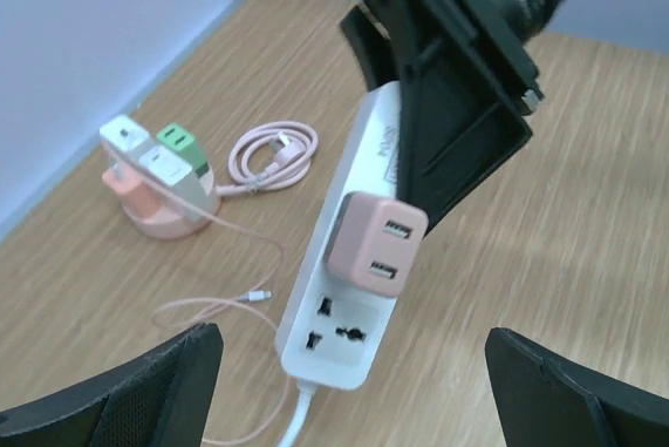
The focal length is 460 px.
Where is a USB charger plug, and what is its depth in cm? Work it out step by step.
Pixel: (377, 241)
Opposite edges: (357, 287), (392, 198)
Span in the image = √((392 − 357)² + (287 − 198)²) = 96 px
True span ≈ 3.8 cm
Distance from the camera = focal length × true span / span in the image = 460 × 3.8 / 96 = 18.2 cm
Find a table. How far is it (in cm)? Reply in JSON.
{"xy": [608, 235], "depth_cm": 45.3}
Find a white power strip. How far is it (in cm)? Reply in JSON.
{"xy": [336, 323], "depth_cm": 23.3}
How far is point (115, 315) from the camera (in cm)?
44.6
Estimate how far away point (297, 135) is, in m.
0.542
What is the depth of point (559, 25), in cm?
62.7
